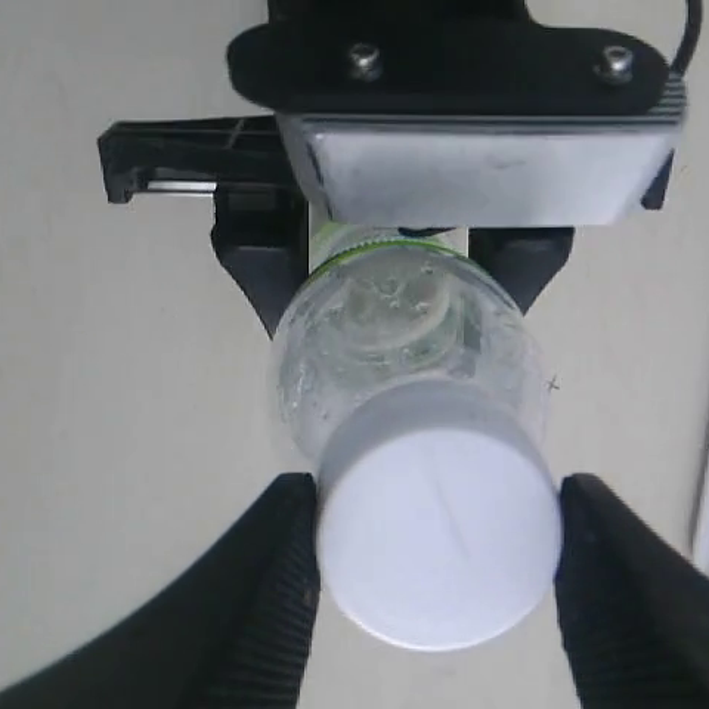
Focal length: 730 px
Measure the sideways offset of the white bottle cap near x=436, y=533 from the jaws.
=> left by 0.1 centimetres
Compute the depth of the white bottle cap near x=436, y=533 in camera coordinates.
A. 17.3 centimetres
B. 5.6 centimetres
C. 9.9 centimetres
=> C
